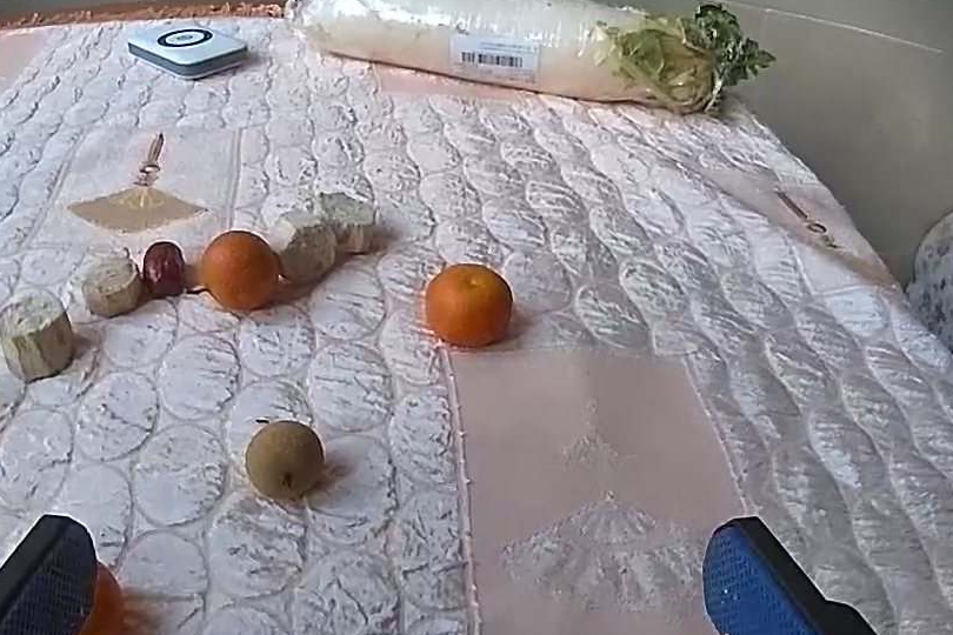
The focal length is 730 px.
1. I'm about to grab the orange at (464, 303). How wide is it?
approximately 3.4 centimeters
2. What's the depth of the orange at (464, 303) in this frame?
approximately 27.2 centimeters
